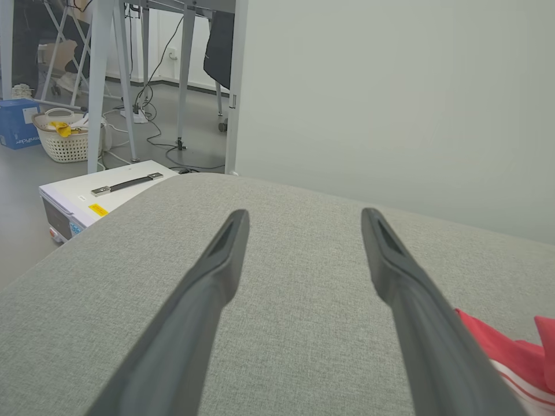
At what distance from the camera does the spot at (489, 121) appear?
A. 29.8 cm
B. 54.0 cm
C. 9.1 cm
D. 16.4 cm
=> B.
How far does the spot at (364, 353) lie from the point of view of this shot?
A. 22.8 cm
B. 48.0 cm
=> A.
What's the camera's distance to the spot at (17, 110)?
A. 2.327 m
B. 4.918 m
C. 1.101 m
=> C.
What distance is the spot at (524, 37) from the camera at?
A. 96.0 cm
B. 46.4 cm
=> B.
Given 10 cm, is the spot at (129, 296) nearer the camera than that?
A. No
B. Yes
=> A.
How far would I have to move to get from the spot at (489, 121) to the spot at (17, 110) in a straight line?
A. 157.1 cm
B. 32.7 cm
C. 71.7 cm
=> A.
